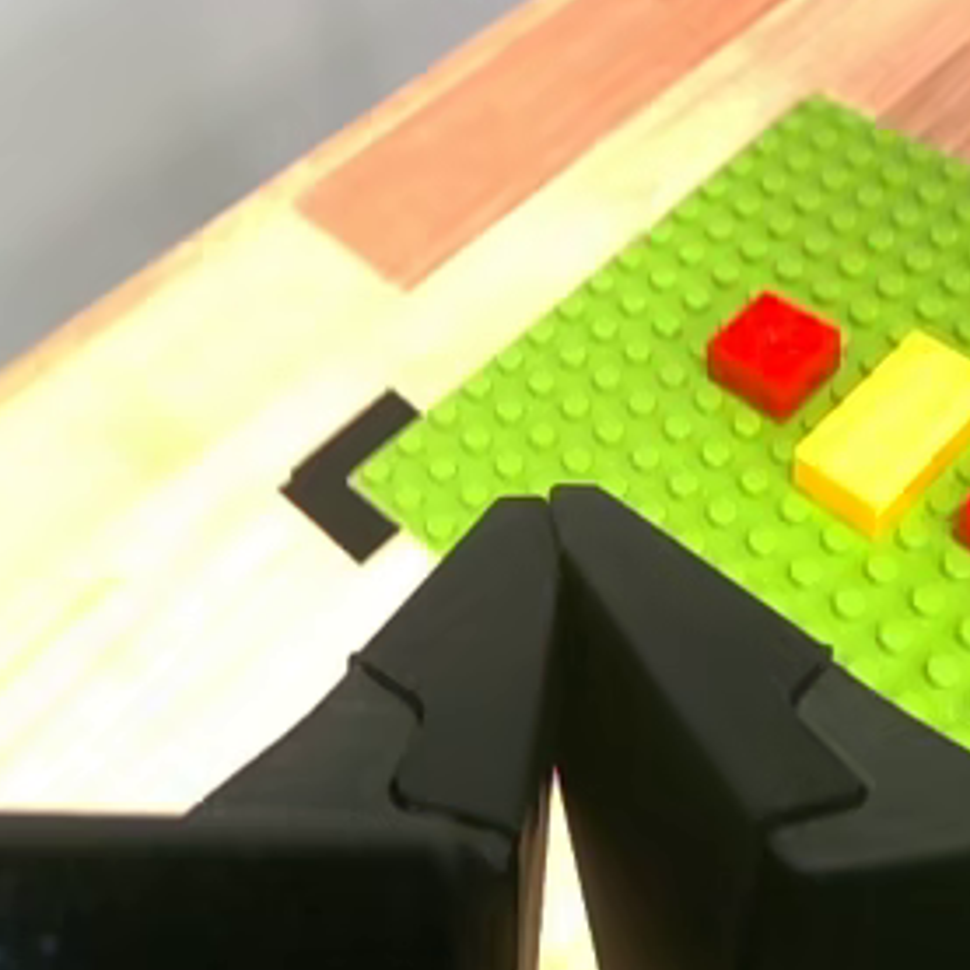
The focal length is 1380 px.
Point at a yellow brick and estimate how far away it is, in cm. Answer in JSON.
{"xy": [905, 421], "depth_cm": 43.1}
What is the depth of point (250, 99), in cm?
127.5
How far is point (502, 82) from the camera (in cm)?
60.7
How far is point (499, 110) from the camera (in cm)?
59.4
